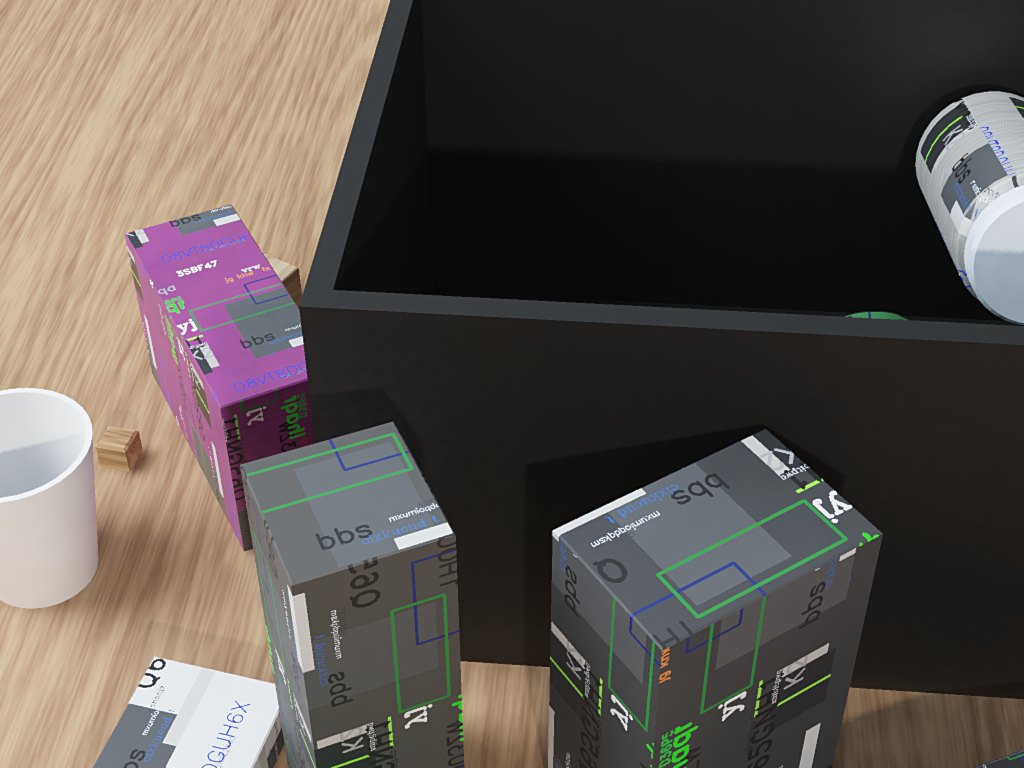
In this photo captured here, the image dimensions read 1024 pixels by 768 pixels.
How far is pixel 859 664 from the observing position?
770 millimetres

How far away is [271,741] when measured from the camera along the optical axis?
73.8cm

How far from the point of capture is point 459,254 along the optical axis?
991mm

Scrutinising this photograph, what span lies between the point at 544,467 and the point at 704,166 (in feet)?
0.980

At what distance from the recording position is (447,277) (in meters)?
1.003

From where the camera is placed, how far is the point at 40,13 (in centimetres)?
128.6

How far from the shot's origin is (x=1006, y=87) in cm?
88.2

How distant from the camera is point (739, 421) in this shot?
0.674 metres

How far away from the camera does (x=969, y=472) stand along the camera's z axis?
26.84 inches

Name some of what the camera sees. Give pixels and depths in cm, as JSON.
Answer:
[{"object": "block", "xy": [119, 448], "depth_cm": 88.4}]

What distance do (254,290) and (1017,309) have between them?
1.265 feet

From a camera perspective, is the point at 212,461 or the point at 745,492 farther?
the point at 212,461

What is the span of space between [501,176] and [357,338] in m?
0.311

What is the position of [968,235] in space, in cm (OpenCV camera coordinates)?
(21.7, -7.1, 76.5)

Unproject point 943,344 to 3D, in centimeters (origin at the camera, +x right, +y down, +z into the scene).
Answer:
(17.1, -1.6, 63.8)

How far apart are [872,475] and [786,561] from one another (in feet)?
0.311

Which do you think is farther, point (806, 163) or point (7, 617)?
point (806, 163)

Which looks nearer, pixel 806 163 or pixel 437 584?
pixel 437 584
